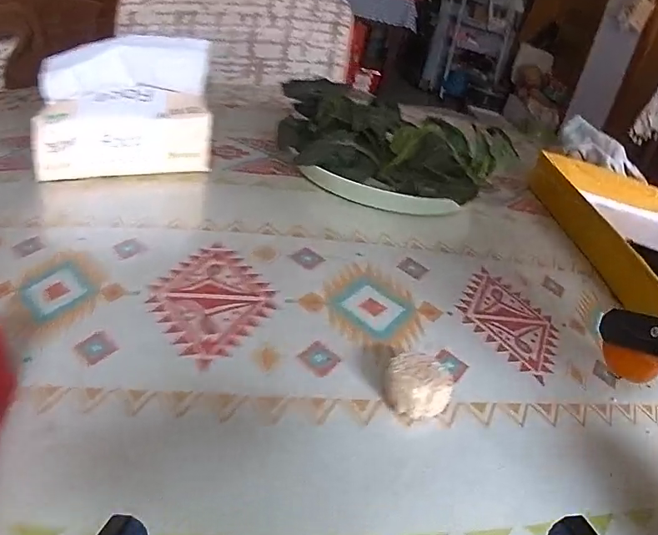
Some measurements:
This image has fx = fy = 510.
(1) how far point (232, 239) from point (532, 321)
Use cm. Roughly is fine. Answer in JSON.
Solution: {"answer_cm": 21}
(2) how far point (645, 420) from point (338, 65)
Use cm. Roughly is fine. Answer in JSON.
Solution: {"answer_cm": 80}
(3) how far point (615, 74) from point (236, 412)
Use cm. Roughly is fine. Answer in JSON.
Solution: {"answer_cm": 307}
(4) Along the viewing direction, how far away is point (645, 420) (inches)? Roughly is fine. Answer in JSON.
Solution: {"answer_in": 10}
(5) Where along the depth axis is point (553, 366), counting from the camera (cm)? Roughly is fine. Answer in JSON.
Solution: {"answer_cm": 29}
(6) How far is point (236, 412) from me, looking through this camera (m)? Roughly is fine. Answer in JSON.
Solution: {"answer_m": 0.22}
